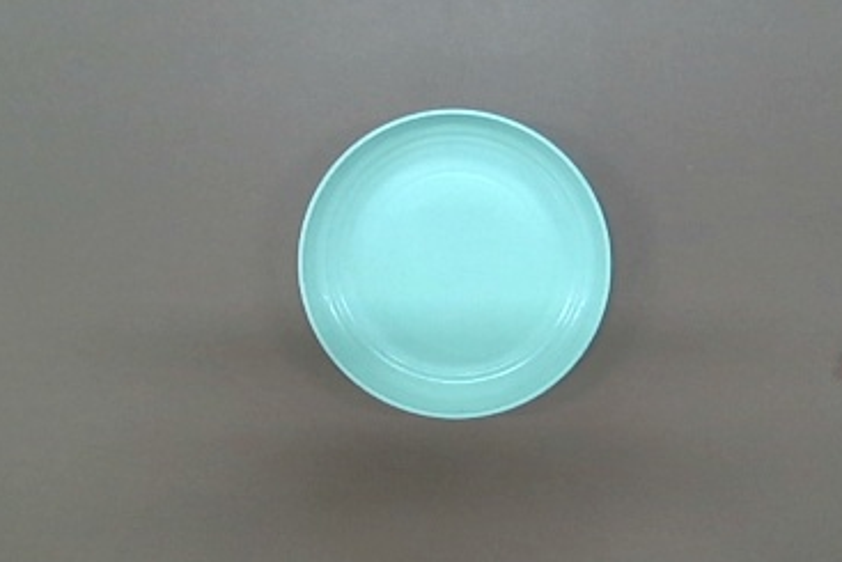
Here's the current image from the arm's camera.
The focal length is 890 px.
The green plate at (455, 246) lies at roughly 58 cm from the camera.
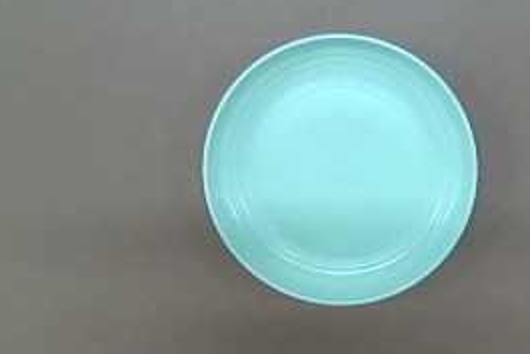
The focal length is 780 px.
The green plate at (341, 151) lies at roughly 57 cm from the camera.
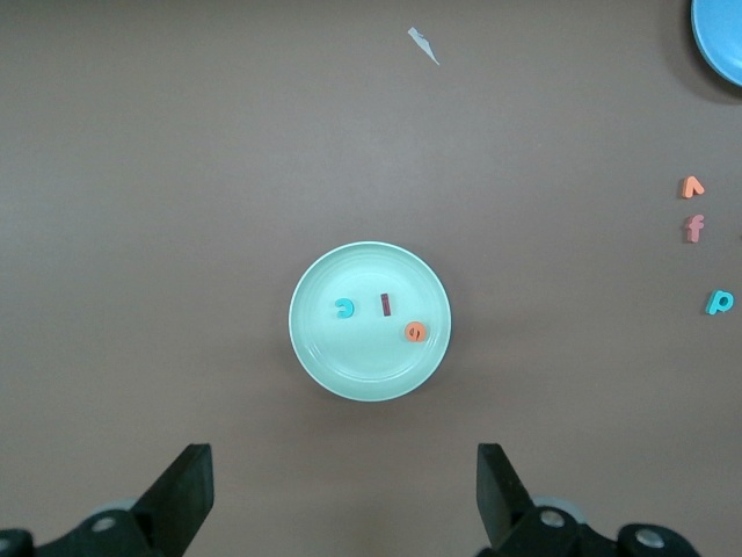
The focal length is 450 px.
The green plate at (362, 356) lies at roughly 57 cm from the camera.
